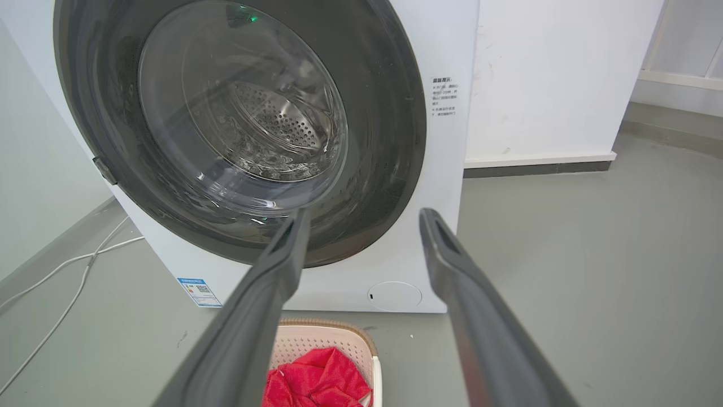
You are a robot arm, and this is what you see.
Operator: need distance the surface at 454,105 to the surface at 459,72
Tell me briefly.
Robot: I'd say 1.5 inches.
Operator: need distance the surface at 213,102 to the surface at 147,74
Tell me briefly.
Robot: I'd say 3.4 inches.
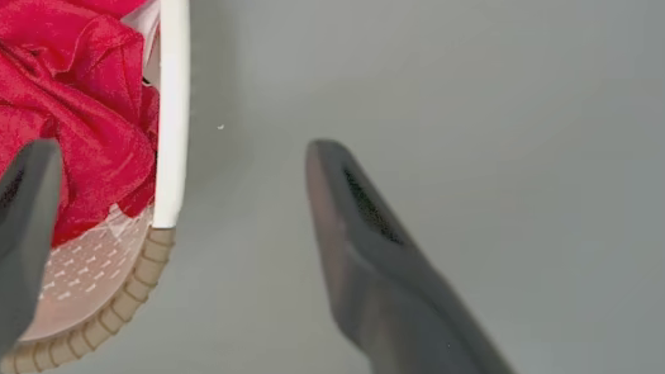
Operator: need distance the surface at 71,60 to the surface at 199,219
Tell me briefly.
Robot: I'd say 5.1 inches.
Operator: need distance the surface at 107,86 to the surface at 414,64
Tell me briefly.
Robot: I'd say 7.2 inches.
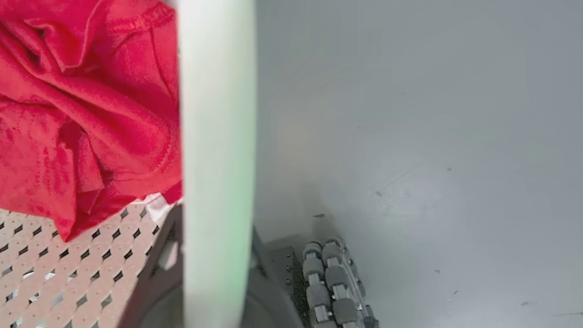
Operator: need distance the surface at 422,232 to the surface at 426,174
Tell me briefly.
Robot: I'd say 3.1 inches.
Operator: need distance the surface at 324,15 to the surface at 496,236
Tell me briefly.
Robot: I'd say 13.1 inches.
